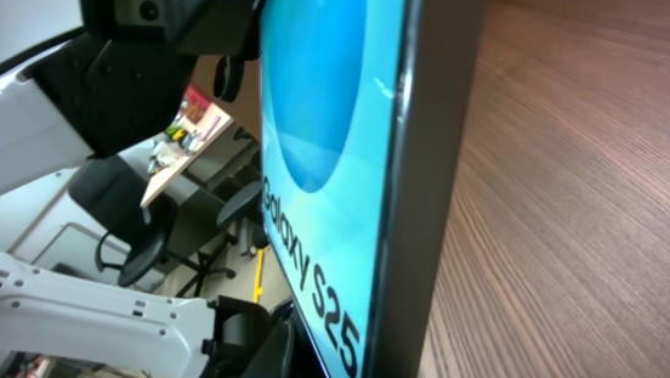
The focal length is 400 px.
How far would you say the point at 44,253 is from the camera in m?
2.912

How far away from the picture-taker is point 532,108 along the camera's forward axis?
483mm

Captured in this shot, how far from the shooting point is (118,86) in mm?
190

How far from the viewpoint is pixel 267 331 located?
38.7 centimetres

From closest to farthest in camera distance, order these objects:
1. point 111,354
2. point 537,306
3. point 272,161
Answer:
point 272,161, point 111,354, point 537,306

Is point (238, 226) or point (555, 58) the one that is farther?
point (238, 226)

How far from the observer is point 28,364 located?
1.336 m

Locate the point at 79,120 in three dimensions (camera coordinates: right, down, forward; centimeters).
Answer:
(-13.1, -3.5, 19.6)

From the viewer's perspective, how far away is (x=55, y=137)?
20.1 centimetres

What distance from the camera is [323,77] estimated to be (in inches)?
2.09

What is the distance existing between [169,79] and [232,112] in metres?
0.607

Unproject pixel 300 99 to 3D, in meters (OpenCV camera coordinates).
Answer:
(-0.006, -0.015, 0.064)

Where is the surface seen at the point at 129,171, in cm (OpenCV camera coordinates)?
(-131.1, -10.9, 244.4)

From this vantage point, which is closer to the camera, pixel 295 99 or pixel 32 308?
pixel 295 99

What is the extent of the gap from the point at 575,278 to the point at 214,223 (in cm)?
262.6

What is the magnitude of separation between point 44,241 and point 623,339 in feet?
11.704

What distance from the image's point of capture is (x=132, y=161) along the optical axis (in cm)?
253.3

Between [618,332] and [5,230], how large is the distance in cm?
362.5

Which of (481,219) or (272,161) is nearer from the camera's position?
(272,161)

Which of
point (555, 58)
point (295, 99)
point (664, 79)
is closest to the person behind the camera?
point (295, 99)

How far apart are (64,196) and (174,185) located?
930 mm

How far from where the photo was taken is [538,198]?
1.332 ft
